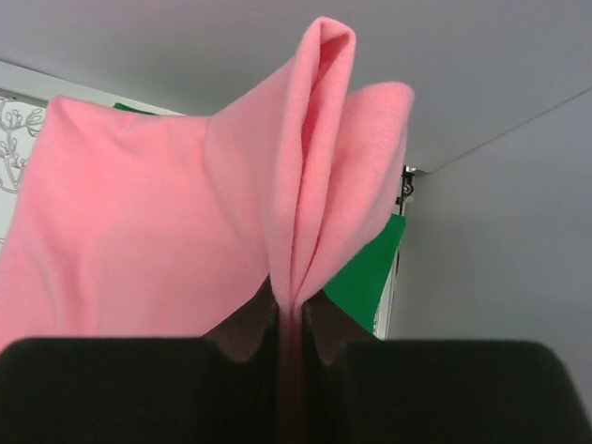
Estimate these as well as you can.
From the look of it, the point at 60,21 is 23 centimetres from the camera.
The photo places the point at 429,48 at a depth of 20 centimetres.
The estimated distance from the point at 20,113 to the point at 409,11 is 27 centimetres.
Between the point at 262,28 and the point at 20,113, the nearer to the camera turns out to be the point at 262,28.
